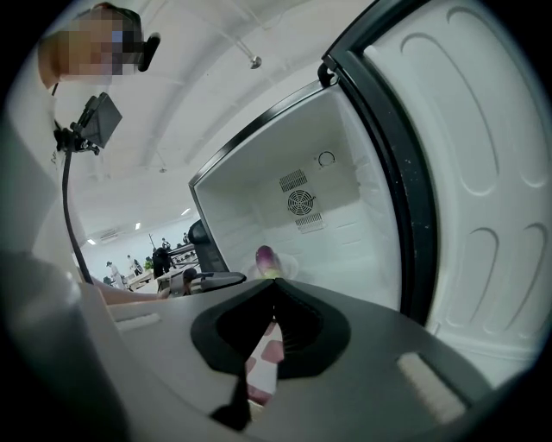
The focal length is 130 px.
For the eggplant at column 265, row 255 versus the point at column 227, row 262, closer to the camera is the eggplant at column 265, row 255.
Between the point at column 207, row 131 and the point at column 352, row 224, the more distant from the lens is the point at column 207, row 131.
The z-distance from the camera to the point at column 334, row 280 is 36.8cm.
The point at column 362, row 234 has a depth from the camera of 35.8cm.
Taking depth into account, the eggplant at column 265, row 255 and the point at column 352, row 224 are 28.1cm apart.
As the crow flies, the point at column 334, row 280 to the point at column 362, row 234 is 16.8cm.
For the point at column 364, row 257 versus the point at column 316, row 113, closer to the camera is the point at column 316, row 113.
